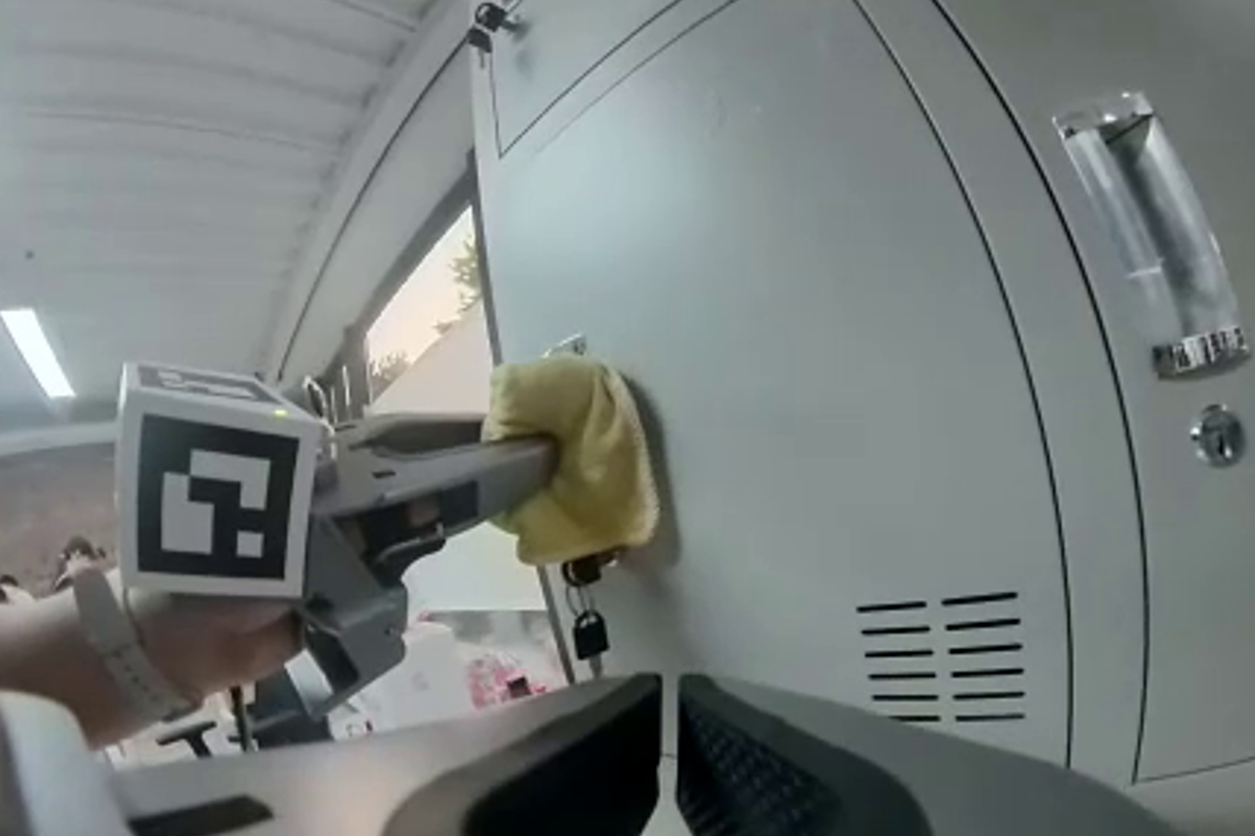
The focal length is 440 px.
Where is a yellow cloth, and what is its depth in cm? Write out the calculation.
Position in the image: (596, 506)
Endpoints: (542, 359), (586, 551)
Size in the image = √((586 − 542)² + (551 − 359)²) = 197 px
Physical size ≈ 10.7 cm
Depth = focal length × physical size ÷ size in the image = 440 × 10.7 ÷ 197 = 23.9 cm
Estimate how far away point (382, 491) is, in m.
0.155
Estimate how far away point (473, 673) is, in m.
1.374
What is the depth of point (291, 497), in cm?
11.9
